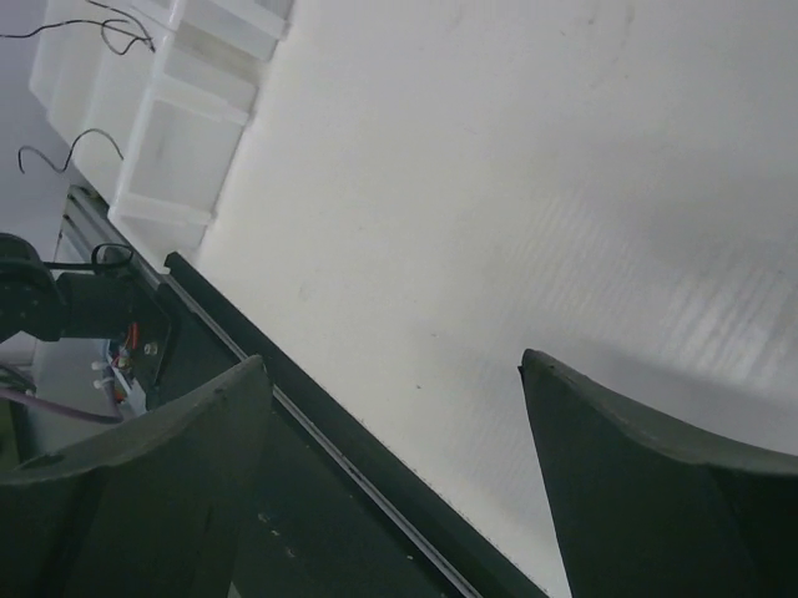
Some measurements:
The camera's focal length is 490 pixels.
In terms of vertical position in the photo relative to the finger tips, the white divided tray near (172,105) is further up.
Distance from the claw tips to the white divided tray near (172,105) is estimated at 295 mm.
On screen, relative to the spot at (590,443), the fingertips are higher.
